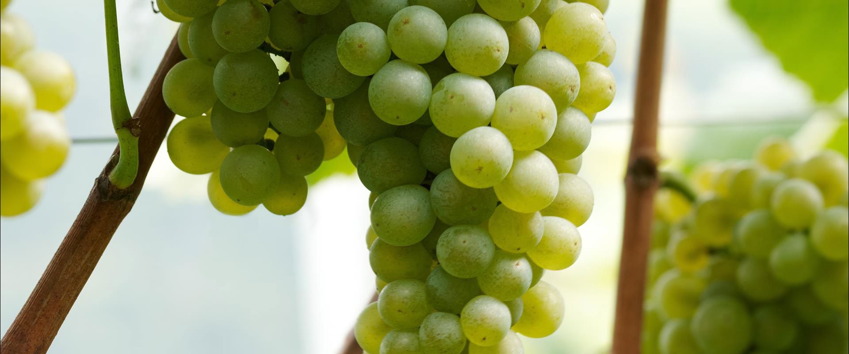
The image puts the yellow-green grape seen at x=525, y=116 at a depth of twenty-four centimetres.
